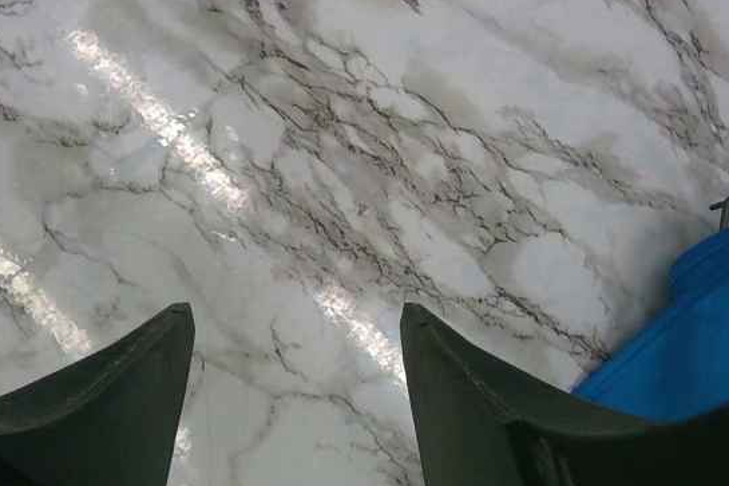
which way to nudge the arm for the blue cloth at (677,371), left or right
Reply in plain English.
Right!
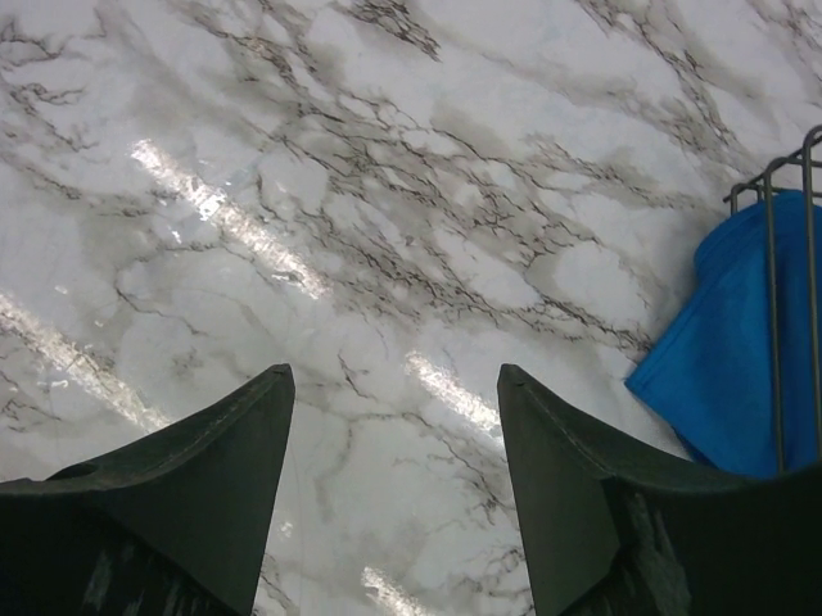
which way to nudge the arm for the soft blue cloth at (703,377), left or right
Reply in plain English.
Right!
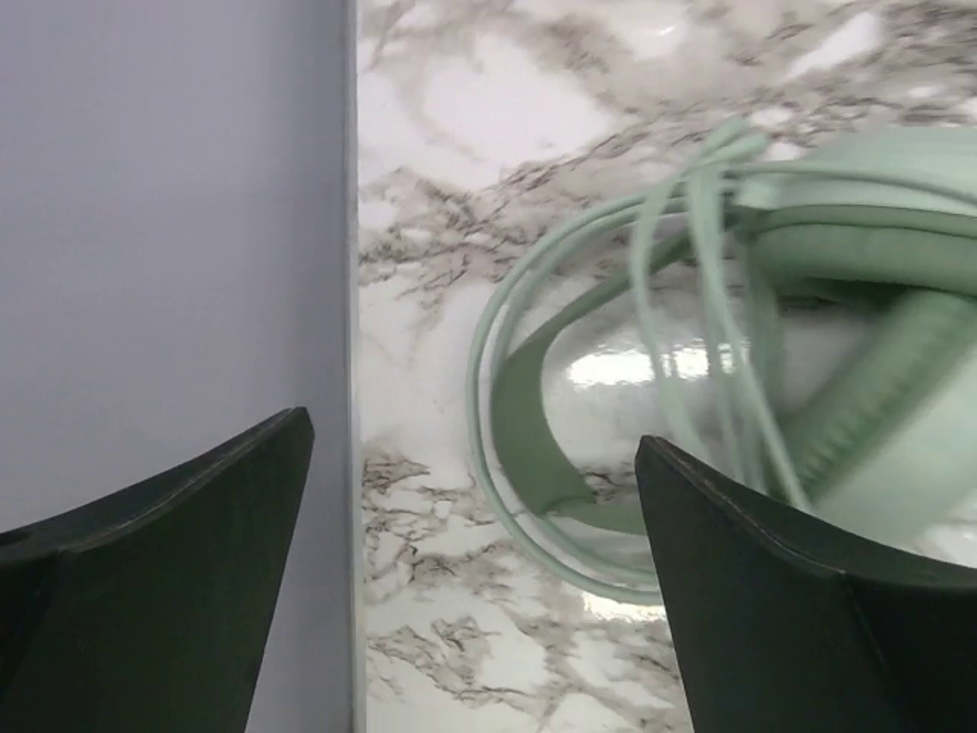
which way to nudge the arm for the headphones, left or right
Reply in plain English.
Right!
